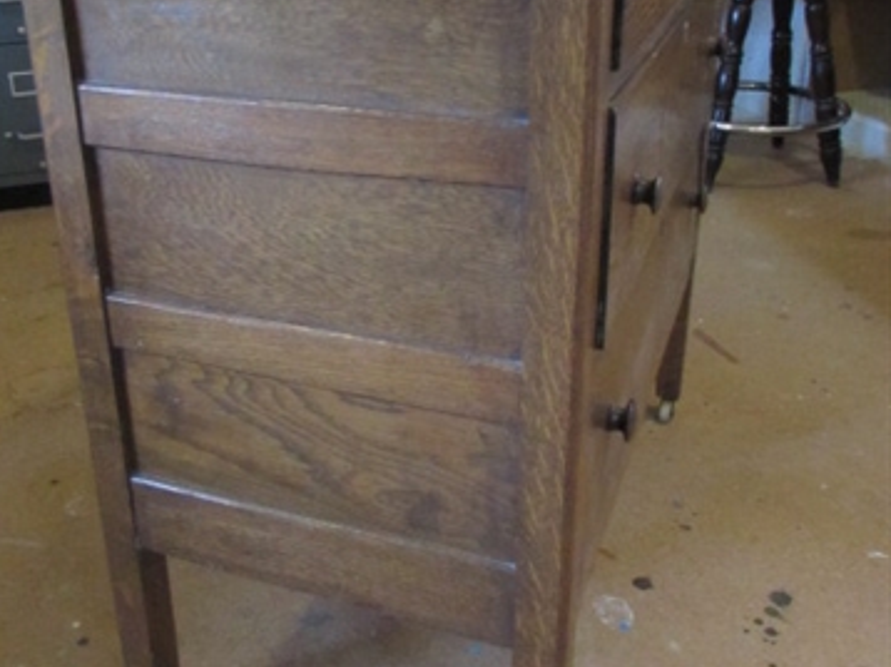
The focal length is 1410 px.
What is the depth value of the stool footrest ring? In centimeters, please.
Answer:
about 353 cm
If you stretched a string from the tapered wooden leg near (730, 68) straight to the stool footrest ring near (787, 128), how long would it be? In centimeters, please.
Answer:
about 29 cm
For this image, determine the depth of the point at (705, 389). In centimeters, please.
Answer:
about 279 cm
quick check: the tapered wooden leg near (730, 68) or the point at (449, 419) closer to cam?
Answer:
the point at (449, 419)
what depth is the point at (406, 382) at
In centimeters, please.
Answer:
about 182 cm
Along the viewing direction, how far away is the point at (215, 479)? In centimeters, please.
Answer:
about 196 cm
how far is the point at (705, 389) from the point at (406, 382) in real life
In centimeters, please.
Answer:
about 114 cm
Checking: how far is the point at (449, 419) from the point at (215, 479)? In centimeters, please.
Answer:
about 36 cm
